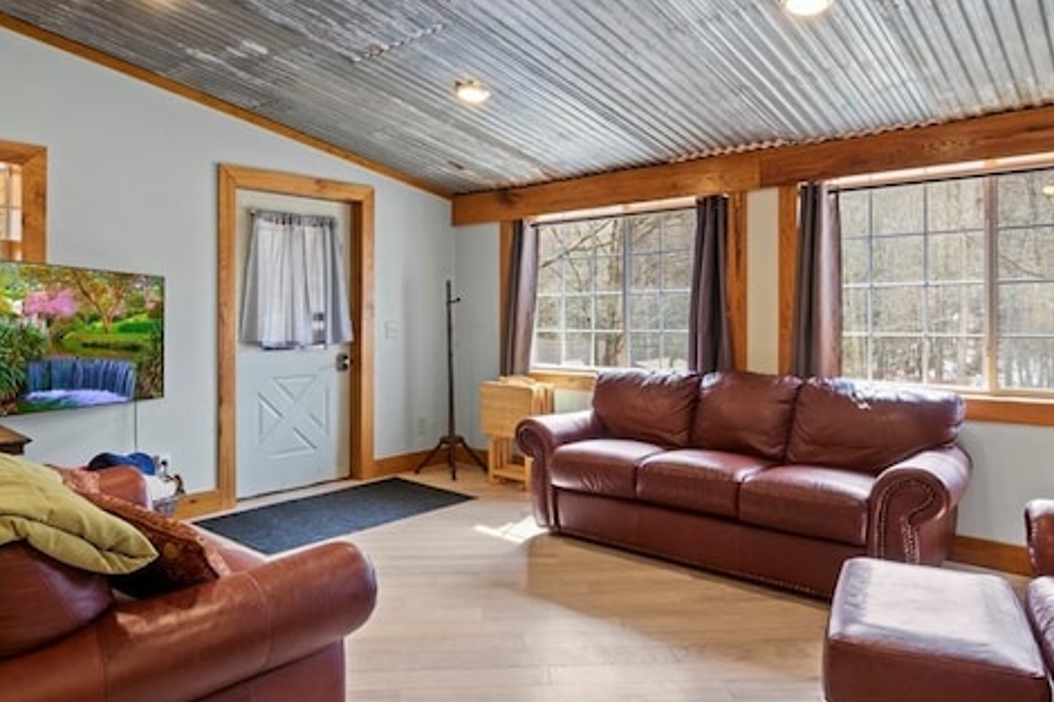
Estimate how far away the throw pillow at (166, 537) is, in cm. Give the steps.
Endpoints: (83, 496), (227, 571)
Physical span ≈ 36.2 cm
Apparent span = √((227 - 83)² + (571 - 496)²) = 162 px
Focal length ≈ 700 px
Distance from the camera = focal length · physical span / apparent span = 700 · 36.2 / 162 = 156.4 cm
